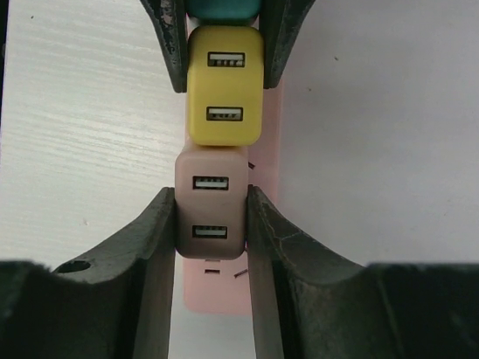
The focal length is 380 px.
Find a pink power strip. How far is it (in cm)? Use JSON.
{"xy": [215, 291], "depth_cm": 18.7}
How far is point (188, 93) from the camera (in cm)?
12.8
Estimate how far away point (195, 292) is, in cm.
18.7
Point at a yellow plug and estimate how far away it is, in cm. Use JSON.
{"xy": [225, 46], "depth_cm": 12.4}
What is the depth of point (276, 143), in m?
0.202
